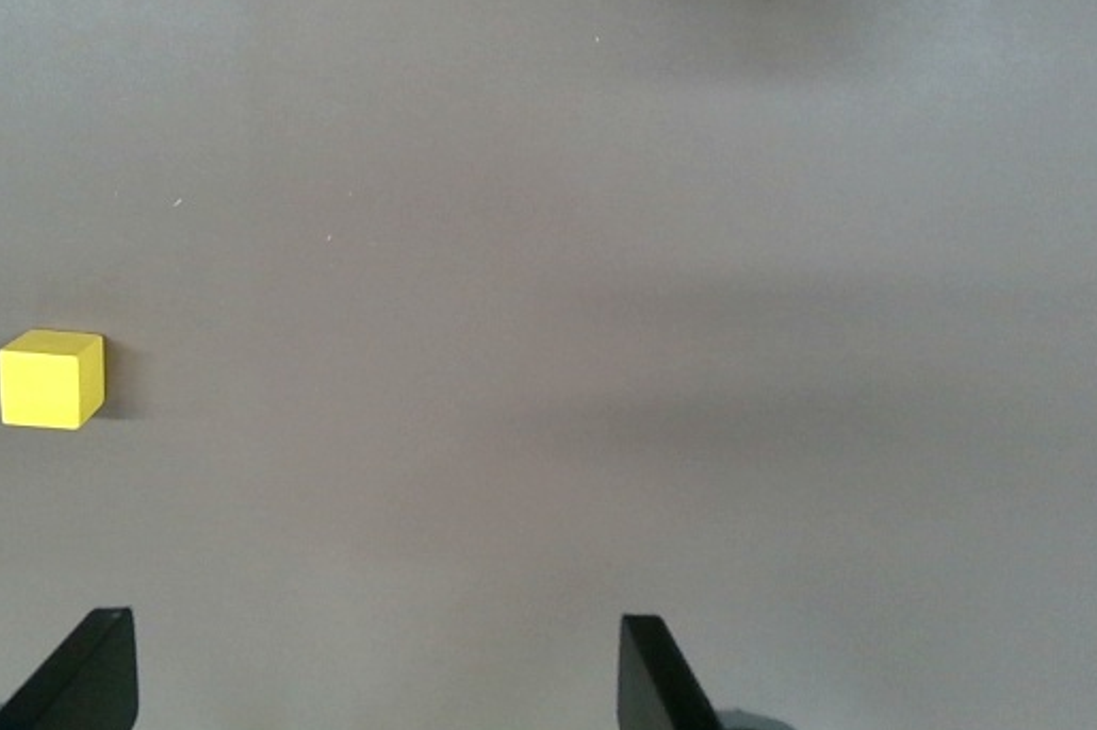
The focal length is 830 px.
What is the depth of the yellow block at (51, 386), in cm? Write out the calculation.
Actual span ≈ 6.4 cm
Opposite edges: (51, 330), (51, 426)
Span in the image = 426 − 330 = 96 px
Distance = focal length × actual span / span in the image = 830 × 6.4 / 96 = 55.3 cm
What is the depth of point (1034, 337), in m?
0.576
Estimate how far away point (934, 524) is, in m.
0.616
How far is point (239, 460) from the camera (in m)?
0.582
